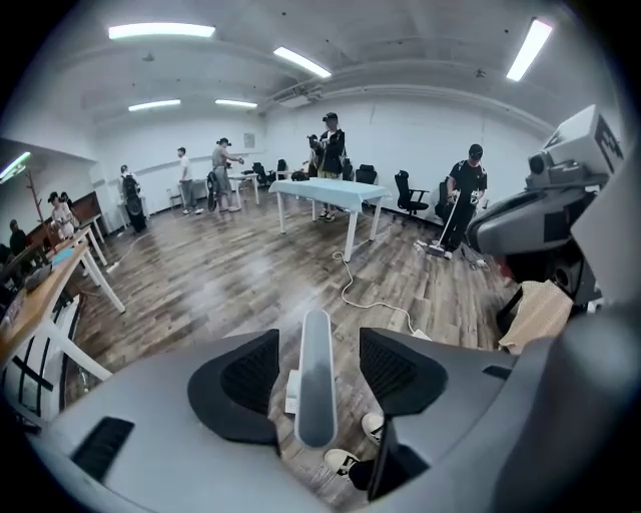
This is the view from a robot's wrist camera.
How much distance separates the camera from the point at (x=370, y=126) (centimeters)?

Roughly 289.4 cm from the viewpoint.

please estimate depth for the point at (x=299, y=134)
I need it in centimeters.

403.7 cm.

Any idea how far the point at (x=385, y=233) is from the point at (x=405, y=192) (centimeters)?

Around 117.0 cm.

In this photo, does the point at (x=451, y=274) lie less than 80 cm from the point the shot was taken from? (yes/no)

no

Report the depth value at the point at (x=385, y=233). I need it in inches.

Roughly 92.7 in from the viewpoint.

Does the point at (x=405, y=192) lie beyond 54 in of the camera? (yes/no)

yes

